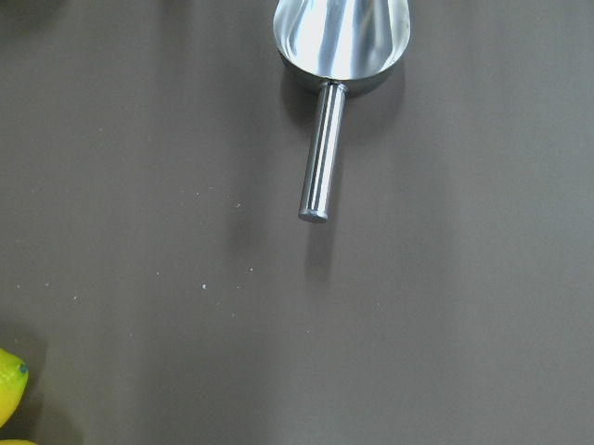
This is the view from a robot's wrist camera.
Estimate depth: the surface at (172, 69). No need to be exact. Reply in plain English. Roughly 34 centimeters from the viewpoint.
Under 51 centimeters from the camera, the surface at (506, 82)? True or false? true
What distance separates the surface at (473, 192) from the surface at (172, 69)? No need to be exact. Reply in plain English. Around 25 centimeters.
